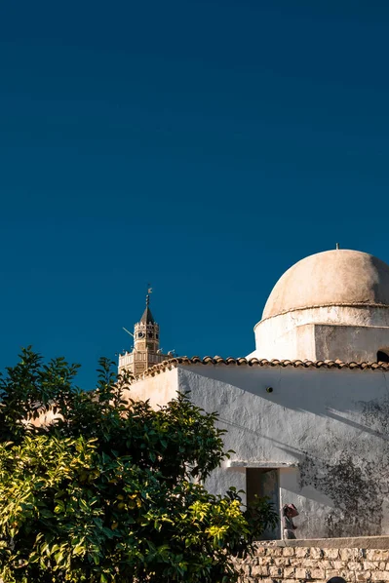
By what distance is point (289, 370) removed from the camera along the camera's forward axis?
32.8 m

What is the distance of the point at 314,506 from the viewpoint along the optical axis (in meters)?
31.5

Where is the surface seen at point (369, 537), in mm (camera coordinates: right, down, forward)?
(3599, 5077, 30046)

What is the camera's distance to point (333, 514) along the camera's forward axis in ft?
104

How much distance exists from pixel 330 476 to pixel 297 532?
176cm

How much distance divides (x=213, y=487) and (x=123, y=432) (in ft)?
49.9

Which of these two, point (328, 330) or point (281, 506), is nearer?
point (281, 506)

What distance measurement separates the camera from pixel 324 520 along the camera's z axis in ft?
103

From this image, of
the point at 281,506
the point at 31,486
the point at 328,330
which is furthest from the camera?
the point at 328,330

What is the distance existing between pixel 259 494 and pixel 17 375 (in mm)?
19098

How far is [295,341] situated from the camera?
123ft

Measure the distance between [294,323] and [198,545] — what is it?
25576 mm

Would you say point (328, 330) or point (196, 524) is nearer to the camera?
point (196, 524)

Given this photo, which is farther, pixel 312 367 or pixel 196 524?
pixel 312 367

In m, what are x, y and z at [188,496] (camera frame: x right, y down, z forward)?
(-0.06, 2.13, 15.13)

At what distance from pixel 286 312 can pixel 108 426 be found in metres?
25.2

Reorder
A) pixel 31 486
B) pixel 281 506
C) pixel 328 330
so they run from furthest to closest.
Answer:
pixel 328 330 > pixel 281 506 > pixel 31 486

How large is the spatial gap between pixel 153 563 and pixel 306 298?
26600 millimetres

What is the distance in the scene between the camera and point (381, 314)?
3865 cm

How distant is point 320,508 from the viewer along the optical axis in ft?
104

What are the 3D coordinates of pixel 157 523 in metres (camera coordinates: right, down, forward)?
(-0.35, 2.16, 13.60)

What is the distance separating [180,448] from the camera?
1574 centimetres

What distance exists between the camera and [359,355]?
37280mm
